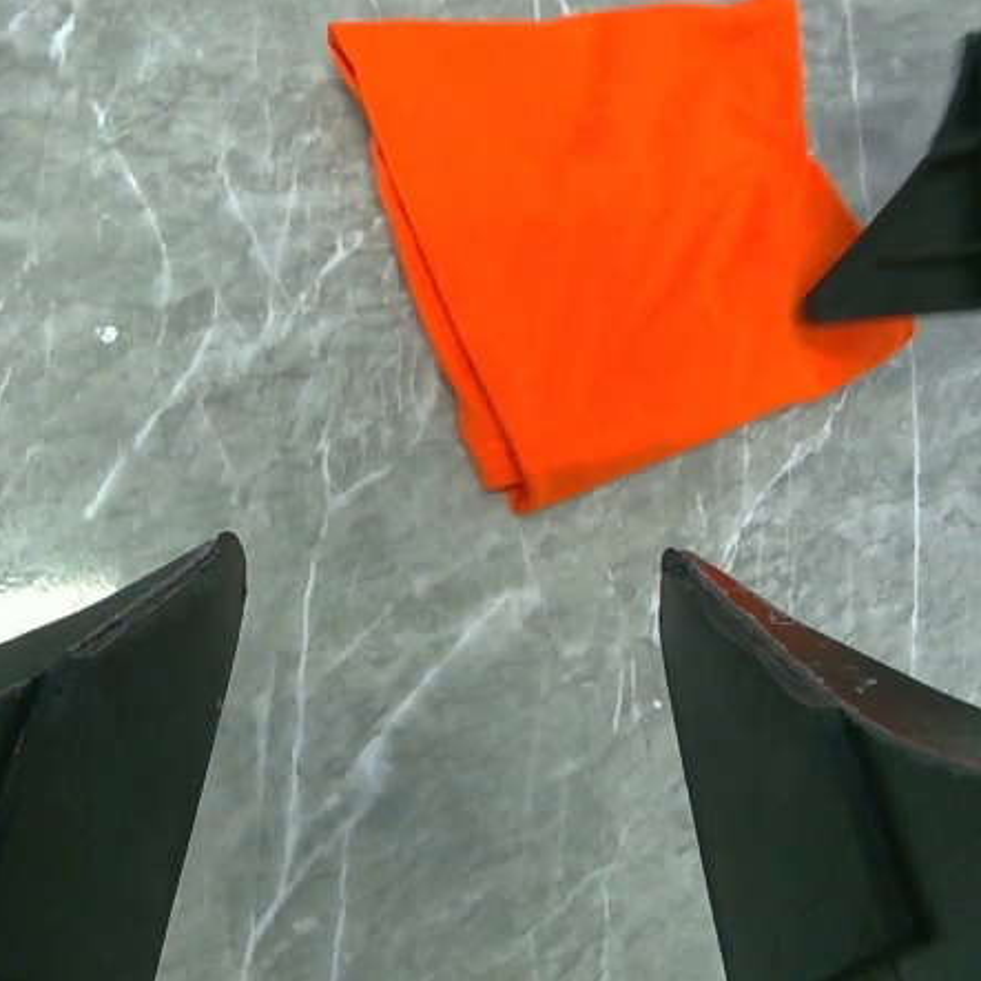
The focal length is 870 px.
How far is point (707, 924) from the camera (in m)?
0.342
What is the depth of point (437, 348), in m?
0.338
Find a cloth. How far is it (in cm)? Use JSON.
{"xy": [616, 218], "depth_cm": 38.1}
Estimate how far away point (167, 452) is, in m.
0.307
